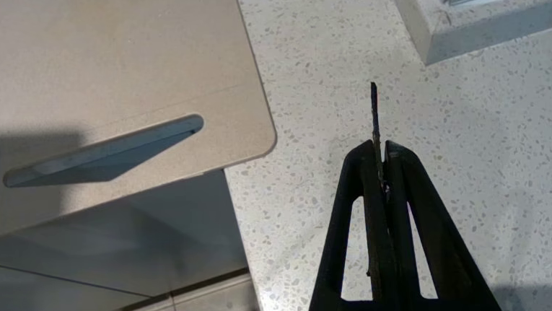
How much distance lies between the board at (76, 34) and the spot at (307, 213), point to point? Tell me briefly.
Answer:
Estimated: 22.4cm.
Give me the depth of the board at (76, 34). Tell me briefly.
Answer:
About 37.8cm from the camera.
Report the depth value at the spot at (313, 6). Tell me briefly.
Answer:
Looks like 36.2cm.
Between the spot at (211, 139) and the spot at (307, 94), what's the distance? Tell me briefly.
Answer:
Roughly 7.4cm.
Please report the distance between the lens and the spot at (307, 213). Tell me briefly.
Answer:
It's roughly 30.6cm from the lens.
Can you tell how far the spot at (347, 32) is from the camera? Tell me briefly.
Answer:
Maybe 35.0cm.
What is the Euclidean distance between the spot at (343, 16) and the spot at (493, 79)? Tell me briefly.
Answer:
approx 12.0cm
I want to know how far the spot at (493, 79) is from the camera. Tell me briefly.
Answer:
32.2cm from the camera.
